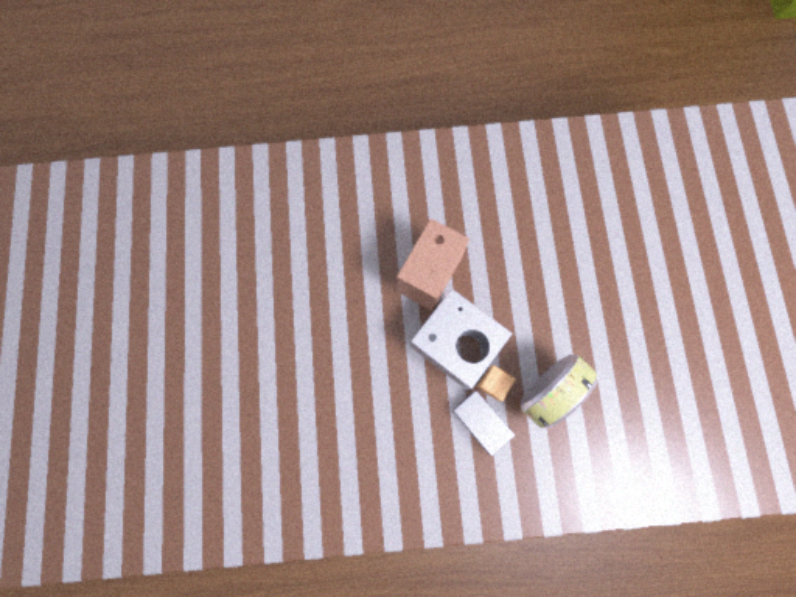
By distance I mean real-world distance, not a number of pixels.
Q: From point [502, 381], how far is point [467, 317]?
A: 8 cm
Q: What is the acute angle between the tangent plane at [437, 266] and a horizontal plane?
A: 2 degrees
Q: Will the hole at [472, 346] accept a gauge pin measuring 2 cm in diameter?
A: Yes
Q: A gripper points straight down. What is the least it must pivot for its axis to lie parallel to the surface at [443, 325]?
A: 89 degrees
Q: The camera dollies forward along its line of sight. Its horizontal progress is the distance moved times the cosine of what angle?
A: 78 degrees
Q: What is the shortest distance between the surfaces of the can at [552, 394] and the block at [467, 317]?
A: 5 cm
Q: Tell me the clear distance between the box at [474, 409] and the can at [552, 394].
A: 3 cm
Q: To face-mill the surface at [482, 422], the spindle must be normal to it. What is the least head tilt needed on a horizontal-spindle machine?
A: 90 degrees
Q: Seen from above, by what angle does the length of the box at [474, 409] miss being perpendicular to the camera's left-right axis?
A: 38 degrees
